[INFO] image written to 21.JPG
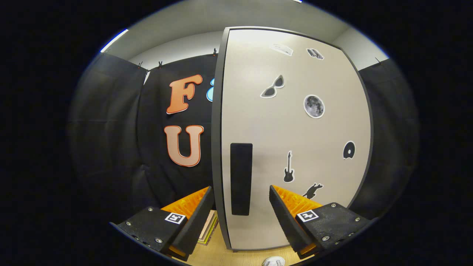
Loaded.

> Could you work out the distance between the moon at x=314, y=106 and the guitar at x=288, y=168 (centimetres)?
11.7 centimeters
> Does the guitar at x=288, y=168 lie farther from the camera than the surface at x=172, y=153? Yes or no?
No
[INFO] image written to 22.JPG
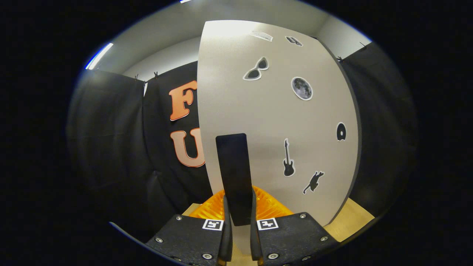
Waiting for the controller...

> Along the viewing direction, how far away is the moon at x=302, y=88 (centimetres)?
15.9 centimeters
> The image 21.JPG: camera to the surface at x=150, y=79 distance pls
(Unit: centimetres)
71.9 centimeters
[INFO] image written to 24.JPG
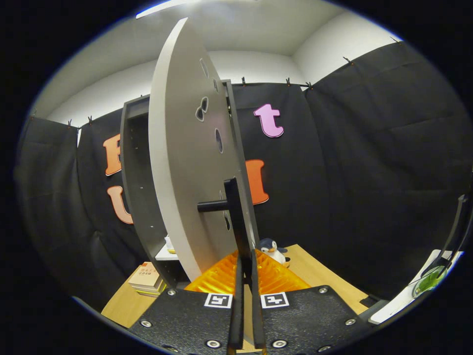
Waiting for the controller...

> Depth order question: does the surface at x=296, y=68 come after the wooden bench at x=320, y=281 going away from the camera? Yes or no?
Yes
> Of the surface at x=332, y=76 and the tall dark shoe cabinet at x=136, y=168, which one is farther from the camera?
The surface at x=332, y=76
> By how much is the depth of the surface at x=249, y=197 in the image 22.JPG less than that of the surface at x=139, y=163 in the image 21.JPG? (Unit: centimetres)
54.7 centimeters
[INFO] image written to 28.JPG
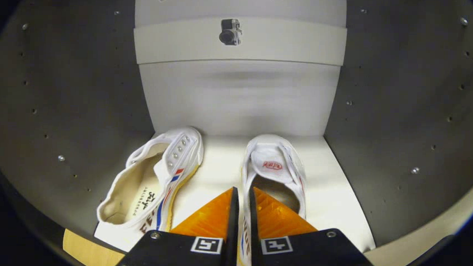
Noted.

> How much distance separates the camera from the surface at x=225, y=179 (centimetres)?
25.6 centimeters
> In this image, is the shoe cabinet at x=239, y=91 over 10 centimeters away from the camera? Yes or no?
Yes
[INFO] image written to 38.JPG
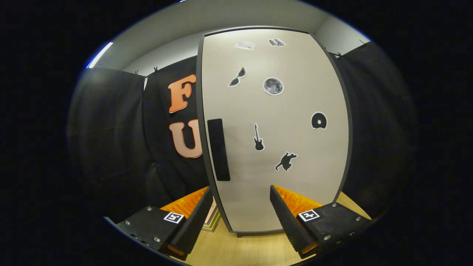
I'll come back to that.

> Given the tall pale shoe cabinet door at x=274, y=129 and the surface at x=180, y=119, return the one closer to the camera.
The tall pale shoe cabinet door at x=274, y=129
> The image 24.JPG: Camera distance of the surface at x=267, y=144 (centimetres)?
93.9 centimeters
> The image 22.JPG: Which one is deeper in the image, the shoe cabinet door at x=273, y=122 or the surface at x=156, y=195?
The surface at x=156, y=195
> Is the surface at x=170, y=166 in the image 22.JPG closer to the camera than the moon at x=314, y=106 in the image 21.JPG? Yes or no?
No
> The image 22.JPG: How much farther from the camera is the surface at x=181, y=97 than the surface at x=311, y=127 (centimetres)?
58.3 centimeters
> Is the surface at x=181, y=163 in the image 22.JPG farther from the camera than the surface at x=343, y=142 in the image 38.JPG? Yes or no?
Yes
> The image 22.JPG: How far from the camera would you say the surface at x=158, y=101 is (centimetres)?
78.6 centimeters
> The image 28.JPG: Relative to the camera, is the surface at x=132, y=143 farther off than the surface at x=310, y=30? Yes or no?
Yes
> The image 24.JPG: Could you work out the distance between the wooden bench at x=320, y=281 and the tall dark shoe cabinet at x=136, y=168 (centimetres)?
87.9 centimeters
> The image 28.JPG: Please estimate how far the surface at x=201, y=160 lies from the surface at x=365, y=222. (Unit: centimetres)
26.3 centimeters
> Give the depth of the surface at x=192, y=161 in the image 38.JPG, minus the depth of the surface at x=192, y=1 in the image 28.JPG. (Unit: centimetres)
66.0 centimeters
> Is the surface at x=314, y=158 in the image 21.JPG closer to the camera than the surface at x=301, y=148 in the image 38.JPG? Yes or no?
Yes
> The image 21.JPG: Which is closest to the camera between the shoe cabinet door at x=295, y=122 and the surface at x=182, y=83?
The shoe cabinet door at x=295, y=122
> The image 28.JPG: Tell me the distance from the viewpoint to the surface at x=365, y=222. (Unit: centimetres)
15.7 centimeters
